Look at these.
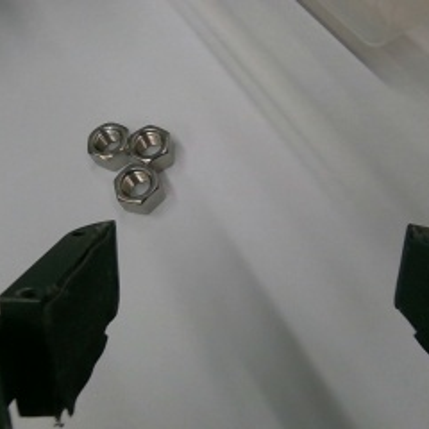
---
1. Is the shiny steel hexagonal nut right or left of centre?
left
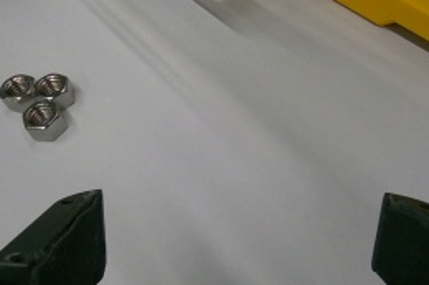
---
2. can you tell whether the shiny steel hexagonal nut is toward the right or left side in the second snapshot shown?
left
